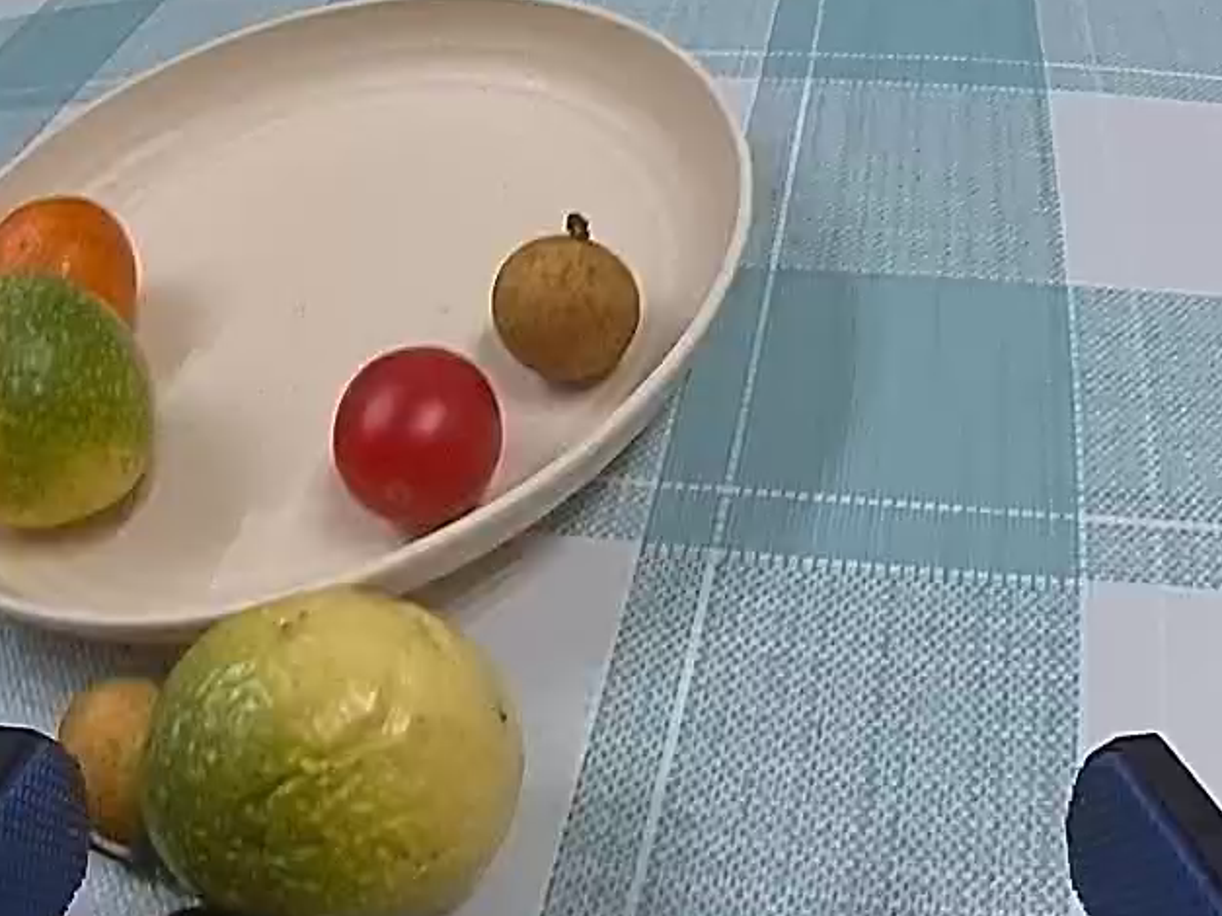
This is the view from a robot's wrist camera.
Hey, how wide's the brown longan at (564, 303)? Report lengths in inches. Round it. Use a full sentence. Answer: The brown longan at (564, 303) is approximately 1in in width.
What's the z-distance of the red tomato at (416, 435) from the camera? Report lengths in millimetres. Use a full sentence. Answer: From the viewpoint of this photo, the red tomato at (416, 435) is 206mm away.
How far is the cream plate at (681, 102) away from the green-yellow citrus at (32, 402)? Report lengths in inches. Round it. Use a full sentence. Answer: distance from the cream plate at (681, 102) to the green-yellow citrus at (32, 402) is roughly 6in
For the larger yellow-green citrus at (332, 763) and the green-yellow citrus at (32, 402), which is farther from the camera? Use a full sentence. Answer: Comparing the green-yellow citrus at (32, 402) and the larger yellow-green citrus at (332, 763), the more distant object is the green-yellow citrus.
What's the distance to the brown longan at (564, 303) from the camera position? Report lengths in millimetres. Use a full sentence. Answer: The brown longan at (564, 303) sits 226mm from the camera.
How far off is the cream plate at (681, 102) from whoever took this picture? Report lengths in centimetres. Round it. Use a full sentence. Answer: From the lens, the cream plate at (681, 102) is about 27cm away.
